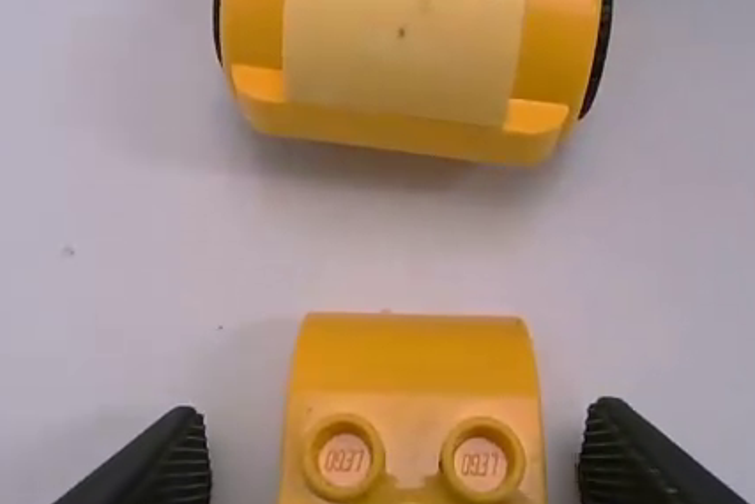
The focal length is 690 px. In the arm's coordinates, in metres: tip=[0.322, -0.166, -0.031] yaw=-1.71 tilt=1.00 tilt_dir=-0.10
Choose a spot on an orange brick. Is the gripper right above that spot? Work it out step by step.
Orange brick: pixel (414, 379)
Spot straight below the gripper: (396, 441)
Error right in the image ~ 0.003 m
Error up in the image ~ 0.005 m
Image right, in the arm's axes = (cos(yaw), sin(yaw)) = (cos(-1.71), sin(-1.71)) = (-0.139, -0.990)
Image up, in the arm's axes = (-sin(yaw), cos(yaw)) = (0.990, -0.139)
Move = error right * image right + error up * image up = 0.003 * (-0.139, -0.990) + 0.005 * (0.990, -0.139) = (0.005, -0.004) m
New position = tip + move = (0.322, -0.166) + (0.005, -0.004) = (0.327, -0.170) m
Distance to move = sqrt(0.005**2 + (-0.004)**2) = 0.006 m
Lined up (within 0.02 m)? 0.006 < 0.02, so yes
